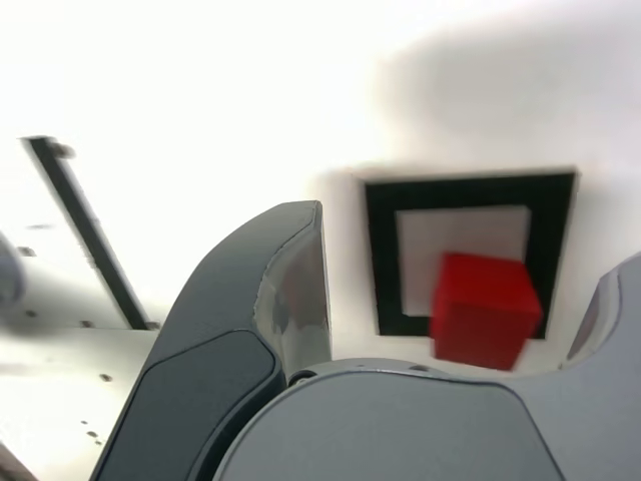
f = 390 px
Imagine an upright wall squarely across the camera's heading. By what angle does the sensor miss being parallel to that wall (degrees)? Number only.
56
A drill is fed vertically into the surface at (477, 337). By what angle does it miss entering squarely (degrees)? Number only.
3
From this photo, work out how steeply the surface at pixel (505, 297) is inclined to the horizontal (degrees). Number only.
89
